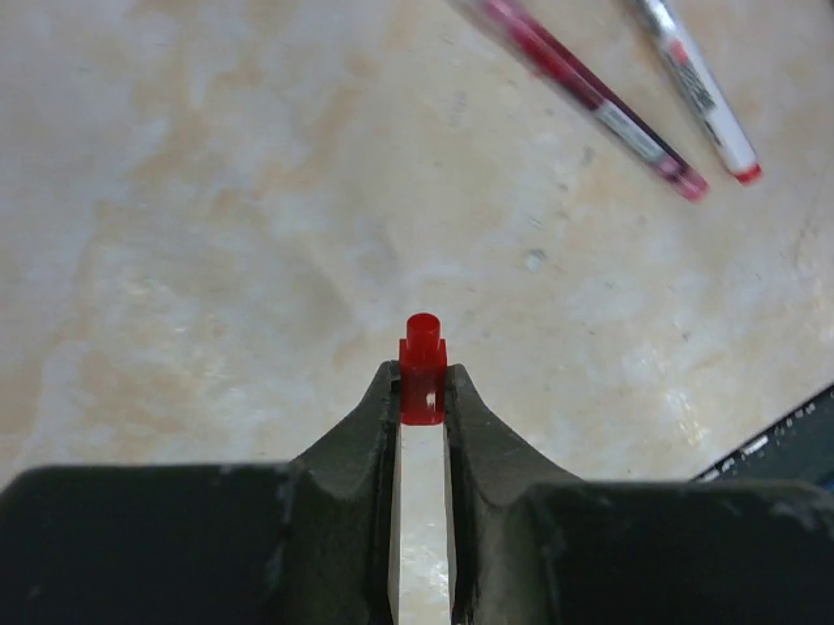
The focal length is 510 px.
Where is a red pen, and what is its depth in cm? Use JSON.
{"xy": [508, 20], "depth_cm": 16.0}
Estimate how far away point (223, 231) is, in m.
0.171
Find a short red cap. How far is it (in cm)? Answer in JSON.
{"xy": [421, 348], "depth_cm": 13.5}
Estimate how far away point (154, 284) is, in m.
0.172
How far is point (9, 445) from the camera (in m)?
0.182
